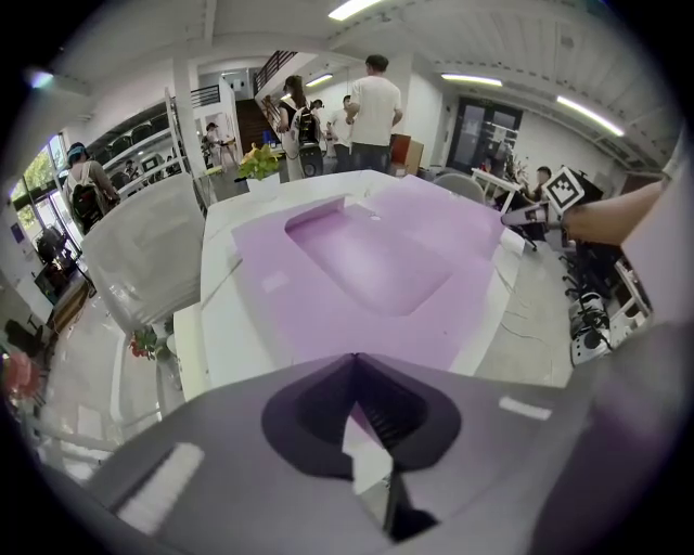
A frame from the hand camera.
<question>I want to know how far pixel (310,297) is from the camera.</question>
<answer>14.1 cm.</answer>
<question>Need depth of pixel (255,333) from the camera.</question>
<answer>15.2 cm.</answer>
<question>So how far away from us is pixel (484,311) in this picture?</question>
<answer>18.0 cm.</answer>
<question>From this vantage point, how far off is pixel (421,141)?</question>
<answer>298.2 cm.</answer>
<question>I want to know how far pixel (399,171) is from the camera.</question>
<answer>300.6 cm.</answer>
